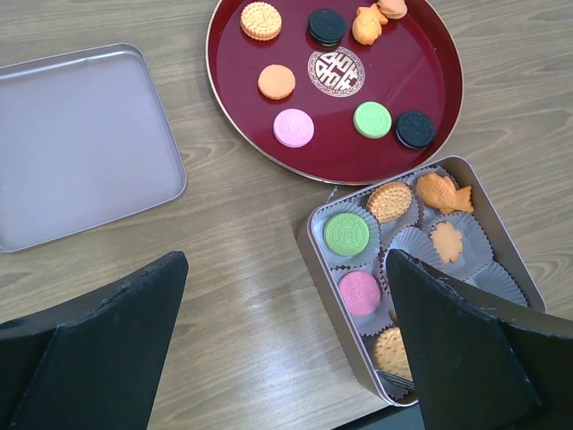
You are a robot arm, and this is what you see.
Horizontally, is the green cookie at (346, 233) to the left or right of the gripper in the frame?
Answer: Right.
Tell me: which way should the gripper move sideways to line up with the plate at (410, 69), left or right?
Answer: Right.
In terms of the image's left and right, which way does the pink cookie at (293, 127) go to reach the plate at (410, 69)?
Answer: Right.
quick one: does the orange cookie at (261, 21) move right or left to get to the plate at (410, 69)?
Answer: Right.
